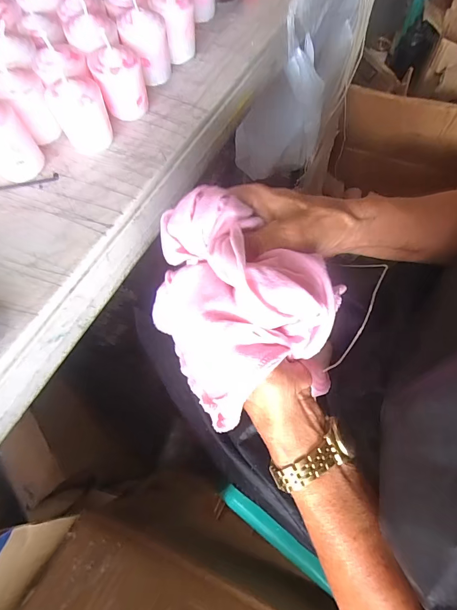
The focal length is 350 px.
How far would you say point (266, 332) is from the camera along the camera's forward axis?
0.643 feet

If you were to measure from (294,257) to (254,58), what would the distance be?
243mm

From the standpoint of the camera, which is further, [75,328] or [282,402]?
[75,328]

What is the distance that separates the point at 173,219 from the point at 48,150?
0.500 feet

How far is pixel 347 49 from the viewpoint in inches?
20.99

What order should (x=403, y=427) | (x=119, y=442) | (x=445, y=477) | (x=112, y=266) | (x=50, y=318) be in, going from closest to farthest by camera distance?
(x=445, y=477) < (x=403, y=427) < (x=50, y=318) < (x=112, y=266) < (x=119, y=442)

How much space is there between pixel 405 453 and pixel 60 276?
9.54 inches

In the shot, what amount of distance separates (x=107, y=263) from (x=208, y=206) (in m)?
0.104

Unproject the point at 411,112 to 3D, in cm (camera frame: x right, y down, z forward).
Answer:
(31.2, -32.6, 56.7)

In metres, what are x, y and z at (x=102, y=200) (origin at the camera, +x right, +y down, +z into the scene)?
(-0.094, -0.079, 0.274)

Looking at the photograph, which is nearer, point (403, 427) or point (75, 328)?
point (403, 427)

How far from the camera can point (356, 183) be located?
74.6 cm

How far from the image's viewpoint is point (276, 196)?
0.231 metres

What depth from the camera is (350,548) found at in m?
0.197

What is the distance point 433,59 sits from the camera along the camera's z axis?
3.364 feet

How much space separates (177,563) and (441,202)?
44.3 centimetres

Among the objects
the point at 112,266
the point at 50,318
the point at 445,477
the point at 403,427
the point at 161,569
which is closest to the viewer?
the point at 445,477

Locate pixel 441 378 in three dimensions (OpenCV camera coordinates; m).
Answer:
(0.108, 0.037, 0.165)

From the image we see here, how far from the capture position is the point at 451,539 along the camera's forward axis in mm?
146

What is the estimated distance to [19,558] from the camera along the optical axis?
0.345 m

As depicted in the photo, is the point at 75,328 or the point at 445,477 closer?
the point at 445,477

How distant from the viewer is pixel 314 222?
227mm

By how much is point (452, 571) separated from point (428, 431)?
59 mm
